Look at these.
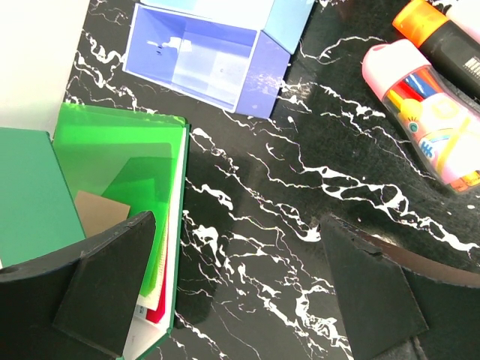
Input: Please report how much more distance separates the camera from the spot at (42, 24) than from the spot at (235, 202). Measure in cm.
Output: 12.2 cm.
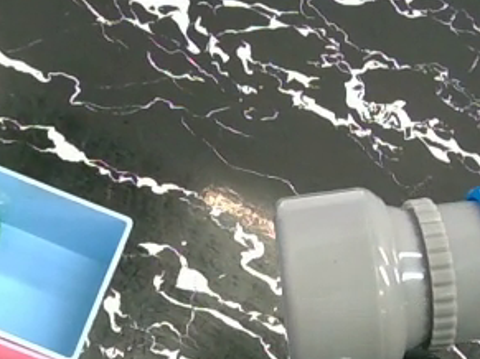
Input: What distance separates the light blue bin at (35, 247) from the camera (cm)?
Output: 34.8 cm.
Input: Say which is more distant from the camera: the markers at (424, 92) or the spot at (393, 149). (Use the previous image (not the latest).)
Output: The spot at (393, 149).
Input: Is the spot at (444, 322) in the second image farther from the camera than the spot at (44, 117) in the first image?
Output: No.
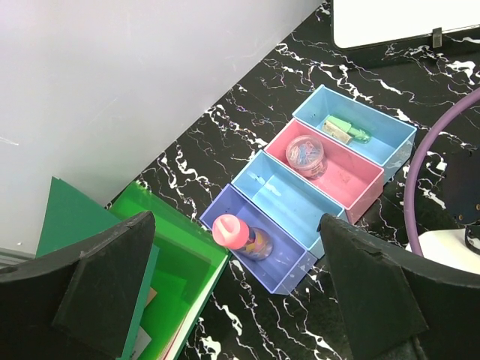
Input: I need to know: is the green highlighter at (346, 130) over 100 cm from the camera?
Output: No.
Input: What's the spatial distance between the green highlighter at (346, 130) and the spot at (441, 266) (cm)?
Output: 44.2 cm.
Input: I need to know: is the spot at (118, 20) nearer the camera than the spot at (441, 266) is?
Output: No.
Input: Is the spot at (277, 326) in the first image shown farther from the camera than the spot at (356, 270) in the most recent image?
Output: Yes.
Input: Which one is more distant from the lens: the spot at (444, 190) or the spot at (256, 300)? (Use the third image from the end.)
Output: The spot at (256, 300).
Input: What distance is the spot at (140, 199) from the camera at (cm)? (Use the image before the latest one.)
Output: 38.0 cm.
